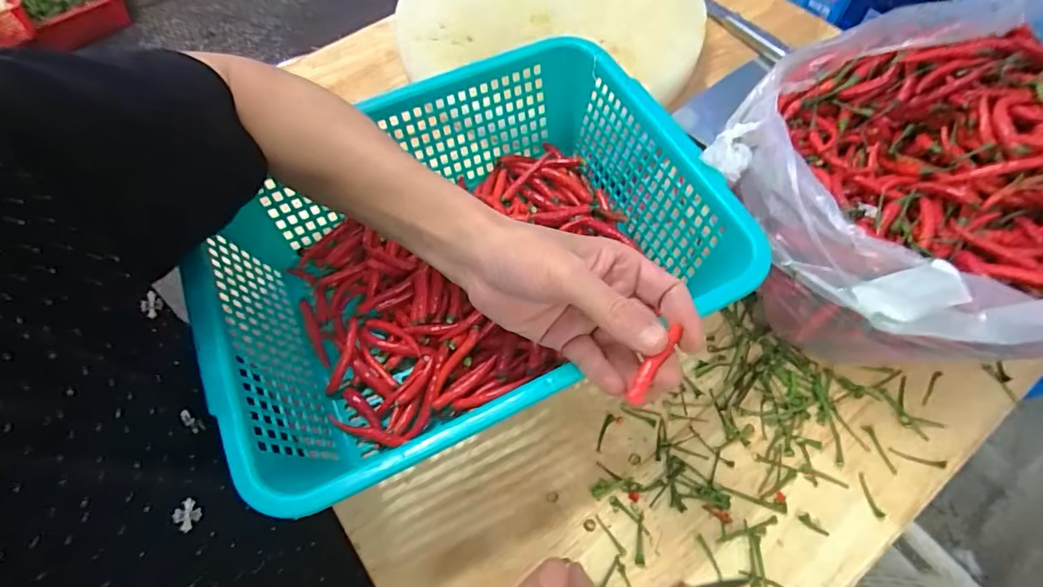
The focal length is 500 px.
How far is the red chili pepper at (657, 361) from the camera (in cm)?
26.5
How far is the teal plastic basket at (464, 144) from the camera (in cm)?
42.1
